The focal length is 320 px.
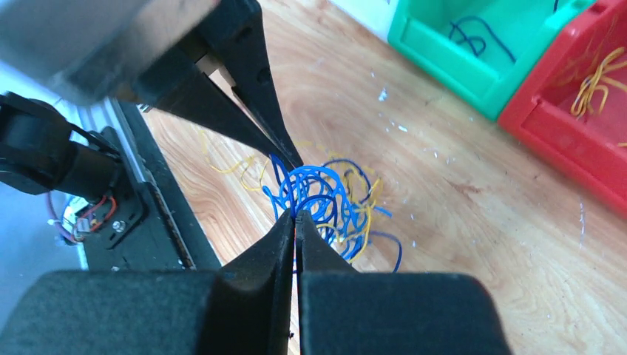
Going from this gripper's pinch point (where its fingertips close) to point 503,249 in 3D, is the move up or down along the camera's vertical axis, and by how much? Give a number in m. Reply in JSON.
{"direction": "down", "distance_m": 0.031}

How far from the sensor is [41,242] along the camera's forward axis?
0.457 metres

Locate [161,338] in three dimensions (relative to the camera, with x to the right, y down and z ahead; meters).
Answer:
(-0.014, 0.015, 0.030)

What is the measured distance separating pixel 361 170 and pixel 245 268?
213 mm

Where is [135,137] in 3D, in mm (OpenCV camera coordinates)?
(-264, -57, 478)

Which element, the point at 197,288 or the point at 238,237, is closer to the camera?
the point at 197,288

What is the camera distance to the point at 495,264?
0.214 metres

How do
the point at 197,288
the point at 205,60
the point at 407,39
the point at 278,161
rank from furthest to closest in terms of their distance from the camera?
the point at 407,39 → the point at 278,161 → the point at 205,60 → the point at 197,288

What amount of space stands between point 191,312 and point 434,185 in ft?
0.800

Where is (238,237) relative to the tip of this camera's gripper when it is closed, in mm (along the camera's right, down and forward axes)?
(-65, 42, 164)

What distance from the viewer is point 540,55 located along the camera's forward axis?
18.5 cm

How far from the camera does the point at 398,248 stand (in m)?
0.244

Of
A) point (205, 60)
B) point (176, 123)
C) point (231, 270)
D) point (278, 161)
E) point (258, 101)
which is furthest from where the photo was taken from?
point (176, 123)

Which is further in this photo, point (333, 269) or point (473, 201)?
point (473, 201)

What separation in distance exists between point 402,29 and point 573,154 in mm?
155

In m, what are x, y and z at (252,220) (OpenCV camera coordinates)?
(-0.057, 0.044, 0.313)

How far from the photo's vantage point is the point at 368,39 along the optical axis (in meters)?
0.331

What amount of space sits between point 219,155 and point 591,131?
32.4 centimetres

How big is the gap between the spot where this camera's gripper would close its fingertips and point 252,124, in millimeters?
54

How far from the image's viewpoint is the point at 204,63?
0.136 meters

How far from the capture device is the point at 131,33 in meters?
0.067

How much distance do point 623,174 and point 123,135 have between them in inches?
21.18

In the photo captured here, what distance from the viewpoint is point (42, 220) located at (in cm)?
47.5

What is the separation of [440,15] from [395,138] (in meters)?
0.115

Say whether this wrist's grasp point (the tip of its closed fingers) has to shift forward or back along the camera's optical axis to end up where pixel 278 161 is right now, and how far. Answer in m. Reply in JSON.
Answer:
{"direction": "forward", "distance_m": 0.043}

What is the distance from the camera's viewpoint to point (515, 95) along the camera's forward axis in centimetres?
20.2

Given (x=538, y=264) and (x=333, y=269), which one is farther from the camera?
(x=538, y=264)
